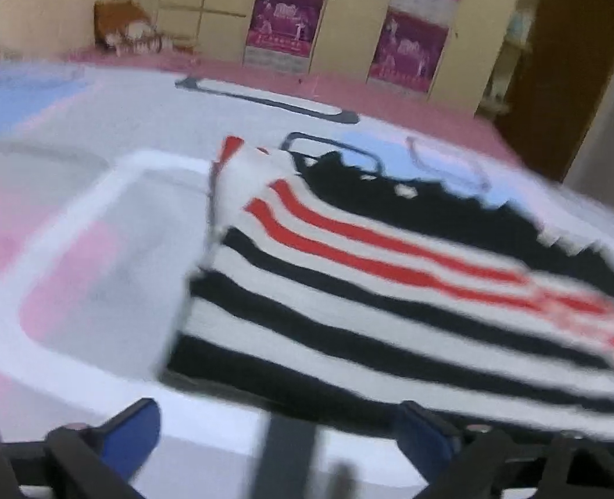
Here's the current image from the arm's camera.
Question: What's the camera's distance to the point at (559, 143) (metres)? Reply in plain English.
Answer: The camera is separated from the point at (559, 143) by 2.818 metres.

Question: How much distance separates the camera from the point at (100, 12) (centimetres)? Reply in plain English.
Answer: From the lens, the point at (100, 12) is about 153.1 centimetres away.

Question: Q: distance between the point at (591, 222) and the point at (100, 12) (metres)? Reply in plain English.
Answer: The estimated distance from the point at (100, 12) to the point at (591, 222) is 1.878 metres.

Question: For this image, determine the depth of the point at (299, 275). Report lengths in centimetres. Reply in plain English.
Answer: The distance between the lens and the point at (299, 275) is 26.3 centimetres.

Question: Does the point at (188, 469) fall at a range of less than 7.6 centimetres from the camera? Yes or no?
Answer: No

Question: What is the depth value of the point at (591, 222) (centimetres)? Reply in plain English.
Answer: Looking through the camera, the point at (591, 222) is about 58.6 centimetres away.

